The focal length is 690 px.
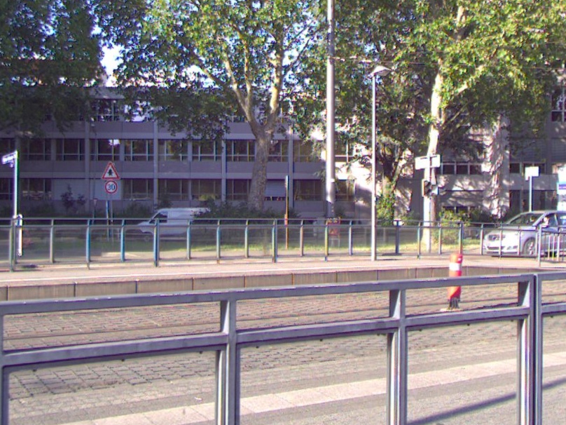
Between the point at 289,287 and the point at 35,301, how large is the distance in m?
4.42

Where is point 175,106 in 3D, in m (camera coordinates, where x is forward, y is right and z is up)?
(33.43, -5.25, 4.95)

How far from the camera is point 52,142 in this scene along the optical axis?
181ft

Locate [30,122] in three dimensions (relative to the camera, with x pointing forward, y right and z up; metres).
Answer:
(45.94, -17.03, 5.81)

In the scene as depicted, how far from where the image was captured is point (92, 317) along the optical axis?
359 inches

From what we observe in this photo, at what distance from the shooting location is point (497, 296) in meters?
11.7

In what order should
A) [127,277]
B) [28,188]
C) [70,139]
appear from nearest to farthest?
[127,277], [28,188], [70,139]

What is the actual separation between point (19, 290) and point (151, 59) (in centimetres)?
2097

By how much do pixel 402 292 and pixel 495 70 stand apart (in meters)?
23.4

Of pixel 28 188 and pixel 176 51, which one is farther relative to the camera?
pixel 28 188

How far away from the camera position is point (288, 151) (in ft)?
186

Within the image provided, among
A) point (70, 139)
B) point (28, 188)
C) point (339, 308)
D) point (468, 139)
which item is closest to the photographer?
point (339, 308)

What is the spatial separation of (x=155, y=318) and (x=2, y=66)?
37.4 metres

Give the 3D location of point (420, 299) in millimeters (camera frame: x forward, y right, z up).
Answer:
(11208, 2212, -1340)

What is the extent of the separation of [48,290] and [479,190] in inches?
2053

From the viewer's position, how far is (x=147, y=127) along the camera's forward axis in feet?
182

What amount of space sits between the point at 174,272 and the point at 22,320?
333 cm

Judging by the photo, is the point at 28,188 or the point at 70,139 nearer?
the point at 28,188

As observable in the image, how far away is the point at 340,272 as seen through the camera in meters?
13.3

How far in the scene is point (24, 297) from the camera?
1024cm

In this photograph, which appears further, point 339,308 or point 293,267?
point 293,267

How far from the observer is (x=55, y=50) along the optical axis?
4303 cm

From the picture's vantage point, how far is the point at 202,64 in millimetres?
32290
